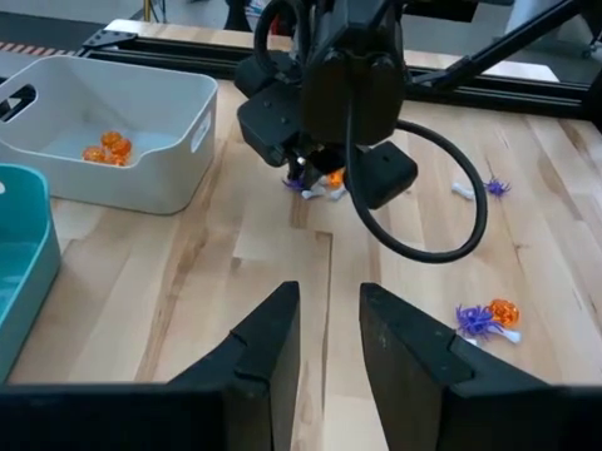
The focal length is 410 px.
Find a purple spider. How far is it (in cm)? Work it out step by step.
Position in the image: (473, 317)
Opposite edges: (458, 322), (498, 322)
Span in the image = 498 - 458 = 40 px
Physical span: about 3.1 cm
Distance from the camera = focal length * physical span / span in the image = 410 * 3.1 / 40 = 31.8 cm
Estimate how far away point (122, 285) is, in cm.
33.0
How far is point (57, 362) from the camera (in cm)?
28.1
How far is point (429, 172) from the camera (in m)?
0.464
